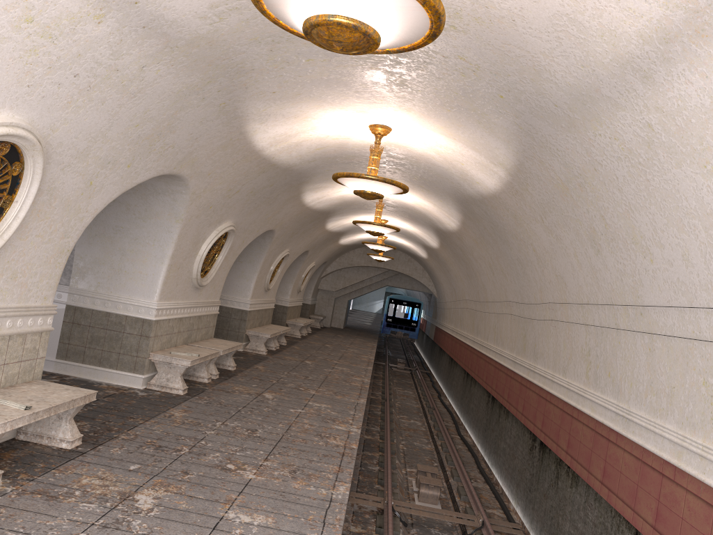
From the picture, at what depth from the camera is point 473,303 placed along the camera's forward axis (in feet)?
53.0

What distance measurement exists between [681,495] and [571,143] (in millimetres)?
2902

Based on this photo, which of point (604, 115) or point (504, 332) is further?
point (504, 332)

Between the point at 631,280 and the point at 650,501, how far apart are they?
1.88 metres

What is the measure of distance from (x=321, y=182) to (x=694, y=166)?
27.0ft

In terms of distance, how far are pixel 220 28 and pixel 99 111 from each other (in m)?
1.21

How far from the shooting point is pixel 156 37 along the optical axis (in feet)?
15.1

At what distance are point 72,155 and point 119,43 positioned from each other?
1.23m

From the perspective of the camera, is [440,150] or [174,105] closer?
[174,105]

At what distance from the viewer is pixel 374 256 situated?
2211cm

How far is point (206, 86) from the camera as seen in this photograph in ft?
18.9

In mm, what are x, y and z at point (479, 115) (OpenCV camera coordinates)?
(1245, -1534, 6254)

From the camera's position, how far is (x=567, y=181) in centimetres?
595

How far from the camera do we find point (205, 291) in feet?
35.7

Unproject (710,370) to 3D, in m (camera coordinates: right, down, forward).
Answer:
(2.51, 0.73, 4.38)

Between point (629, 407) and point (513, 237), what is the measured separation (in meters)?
3.87

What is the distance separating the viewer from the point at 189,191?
312 inches

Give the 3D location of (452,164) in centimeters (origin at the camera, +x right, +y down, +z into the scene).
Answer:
(134, -144, 858)

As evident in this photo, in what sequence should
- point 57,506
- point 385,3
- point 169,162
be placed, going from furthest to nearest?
point 169,162 > point 57,506 > point 385,3

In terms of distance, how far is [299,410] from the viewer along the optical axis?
905cm

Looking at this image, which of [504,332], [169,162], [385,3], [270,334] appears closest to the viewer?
[385,3]

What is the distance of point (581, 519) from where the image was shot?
22.3 feet

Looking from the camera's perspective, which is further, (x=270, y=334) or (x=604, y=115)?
(x=270, y=334)
